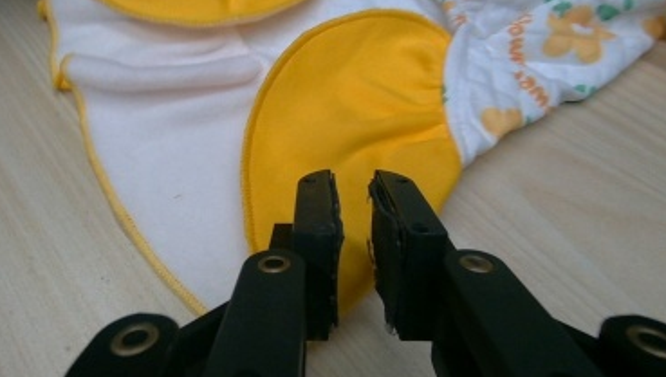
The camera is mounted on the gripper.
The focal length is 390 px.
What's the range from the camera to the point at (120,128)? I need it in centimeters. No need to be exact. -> Its depth is about 15 cm.
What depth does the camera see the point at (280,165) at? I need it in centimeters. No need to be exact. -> I'd say 14 cm.
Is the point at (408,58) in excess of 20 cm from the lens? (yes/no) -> No
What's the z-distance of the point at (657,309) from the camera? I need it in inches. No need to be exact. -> Approximately 5 in.
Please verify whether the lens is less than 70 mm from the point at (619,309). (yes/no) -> No
